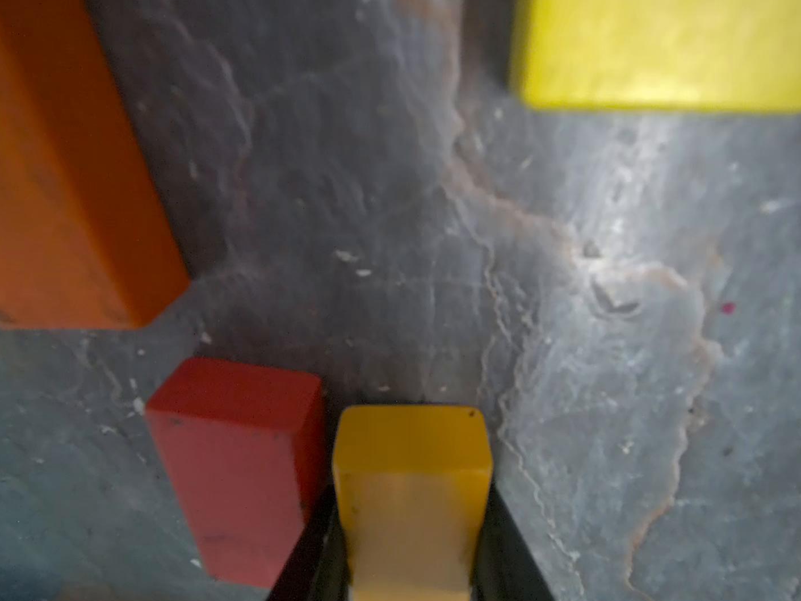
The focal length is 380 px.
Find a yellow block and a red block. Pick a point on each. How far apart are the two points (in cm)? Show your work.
Yellow block: pixel (411, 454), depth ≈ 7.0 cm
Red block: pixel (233, 416), depth ≈ 6.8 cm
Difference in the image plane ≈ 3.3 cm
Depth difference = 7.0 - 6.8 = 0.2 cm
Straight-line distance = √(difference in the image plane² + depth difference²) = √(3.3² + 0.2²) = 3.3 cm
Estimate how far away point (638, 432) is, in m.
0.077
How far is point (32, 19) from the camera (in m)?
0.044
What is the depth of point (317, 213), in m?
0.061
